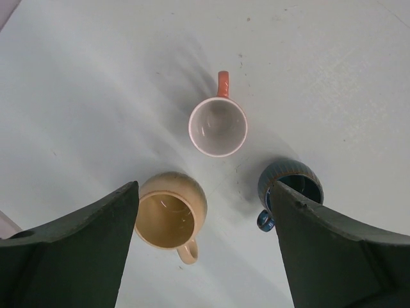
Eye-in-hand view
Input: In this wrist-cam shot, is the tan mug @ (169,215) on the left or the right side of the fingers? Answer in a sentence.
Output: Pretty sure it's left.
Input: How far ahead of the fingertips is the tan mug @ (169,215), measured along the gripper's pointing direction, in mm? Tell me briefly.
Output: Approximately 100 millimetres.
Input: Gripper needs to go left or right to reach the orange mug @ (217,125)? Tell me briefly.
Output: My answer: right.
